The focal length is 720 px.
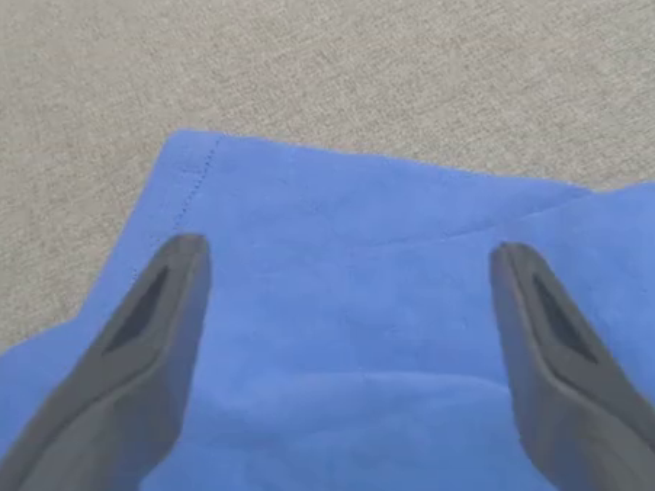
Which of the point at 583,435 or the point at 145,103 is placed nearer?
the point at 583,435

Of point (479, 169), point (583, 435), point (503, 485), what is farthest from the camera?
point (479, 169)

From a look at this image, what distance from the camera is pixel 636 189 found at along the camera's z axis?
0.209 metres

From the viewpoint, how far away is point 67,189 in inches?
9.72

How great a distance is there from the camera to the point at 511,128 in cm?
23.0

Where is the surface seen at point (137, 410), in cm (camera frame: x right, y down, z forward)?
(-2.1, 1.9, 8.3)

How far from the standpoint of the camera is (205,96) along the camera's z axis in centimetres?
26.0

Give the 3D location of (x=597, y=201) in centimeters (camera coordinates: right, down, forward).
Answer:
(7.8, -1.3, 20.8)

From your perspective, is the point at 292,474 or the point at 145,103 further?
the point at 145,103

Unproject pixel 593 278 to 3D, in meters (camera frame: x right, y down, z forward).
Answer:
(0.072, 0.009, 0.197)

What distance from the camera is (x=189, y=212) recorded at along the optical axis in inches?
9.02

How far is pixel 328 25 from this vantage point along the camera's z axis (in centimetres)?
27.1

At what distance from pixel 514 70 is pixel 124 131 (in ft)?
0.461

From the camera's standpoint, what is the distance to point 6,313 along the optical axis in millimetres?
222

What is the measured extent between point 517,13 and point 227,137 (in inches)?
4.54

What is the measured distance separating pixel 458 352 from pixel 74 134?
162 millimetres

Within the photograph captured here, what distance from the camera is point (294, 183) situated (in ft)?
0.751

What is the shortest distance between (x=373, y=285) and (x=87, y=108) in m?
0.139

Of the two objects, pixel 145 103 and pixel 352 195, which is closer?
pixel 352 195

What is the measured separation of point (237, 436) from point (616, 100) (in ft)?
0.516

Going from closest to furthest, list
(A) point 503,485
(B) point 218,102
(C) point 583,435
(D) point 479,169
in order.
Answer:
(C) point 583,435 → (A) point 503,485 → (D) point 479,169 → (B) point 218,102

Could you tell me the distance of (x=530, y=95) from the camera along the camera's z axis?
236 mm

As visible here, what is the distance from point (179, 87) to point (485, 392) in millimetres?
159
